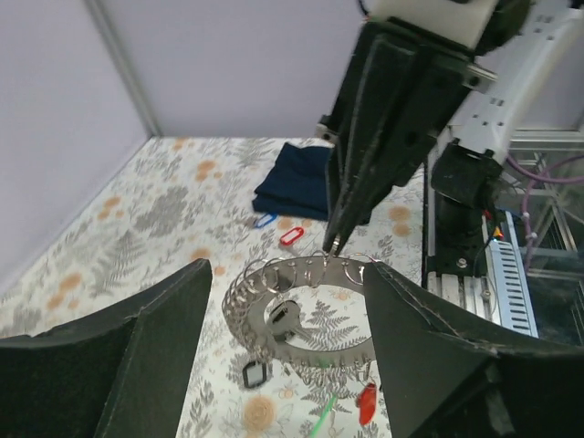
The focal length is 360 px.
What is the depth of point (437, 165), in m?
0.493
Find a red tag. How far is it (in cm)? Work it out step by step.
Position in the image: (297, 232)
Edges: (282, 244), (301, 228)
Size in pixels = sqrt((301 - 282)^2 + (244 - 228)^2) = 25 px
Physical size: about 4.4 cm
Distance = focal length * physical size / size in pixels = 360 * 4.4 / 25 = 63.4 cm
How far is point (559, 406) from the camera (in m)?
0.046
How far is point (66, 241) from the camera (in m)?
0.707
